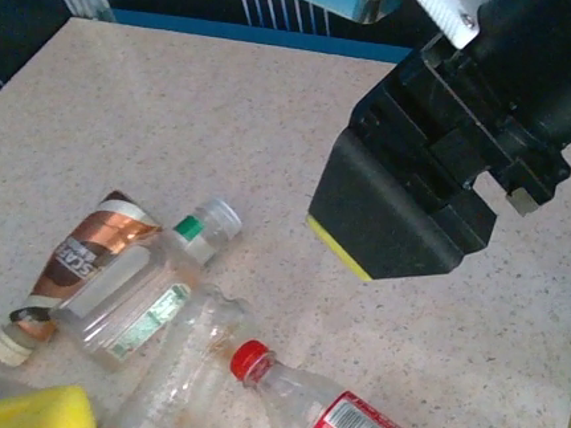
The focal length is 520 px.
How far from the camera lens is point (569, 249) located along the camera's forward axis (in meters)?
0.41

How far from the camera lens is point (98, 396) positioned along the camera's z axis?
0.41 meters

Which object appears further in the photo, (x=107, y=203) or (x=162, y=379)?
(x=107, y=203)

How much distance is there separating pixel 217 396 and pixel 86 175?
29.3 cm

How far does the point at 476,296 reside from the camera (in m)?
0.40

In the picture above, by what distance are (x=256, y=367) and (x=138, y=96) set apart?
0.39 metres

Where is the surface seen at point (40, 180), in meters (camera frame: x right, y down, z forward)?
(-0.263, -0.035, 0.572)

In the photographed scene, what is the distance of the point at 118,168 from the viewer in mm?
561

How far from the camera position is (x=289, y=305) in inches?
16.89

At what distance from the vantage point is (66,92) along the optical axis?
2.151ft

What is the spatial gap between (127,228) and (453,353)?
0.921 feet

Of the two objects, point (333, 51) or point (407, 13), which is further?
point (333, 51)

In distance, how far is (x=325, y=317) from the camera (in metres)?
0.42

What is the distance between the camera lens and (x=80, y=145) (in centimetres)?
59.3

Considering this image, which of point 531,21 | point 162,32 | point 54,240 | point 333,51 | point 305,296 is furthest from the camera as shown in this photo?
point 162,32

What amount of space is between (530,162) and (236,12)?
0.60m

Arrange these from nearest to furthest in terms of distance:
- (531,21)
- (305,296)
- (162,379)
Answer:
(531,21) < (162,379) < (305,296)

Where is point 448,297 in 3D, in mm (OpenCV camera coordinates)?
(131, 67, 405)

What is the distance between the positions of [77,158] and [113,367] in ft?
0.86

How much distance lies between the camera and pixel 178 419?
358 millimetres

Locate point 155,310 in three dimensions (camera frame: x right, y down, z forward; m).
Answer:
(-0.102, 0.077, 0.412)

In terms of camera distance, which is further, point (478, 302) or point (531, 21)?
point (478, 302)

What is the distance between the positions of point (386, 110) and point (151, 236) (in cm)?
32.2
